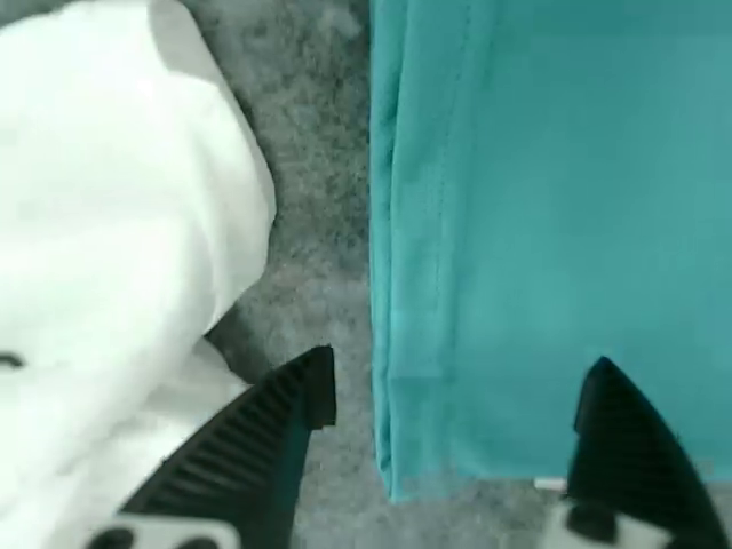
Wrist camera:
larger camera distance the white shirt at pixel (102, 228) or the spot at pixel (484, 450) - the spot at pixel (484, 450)
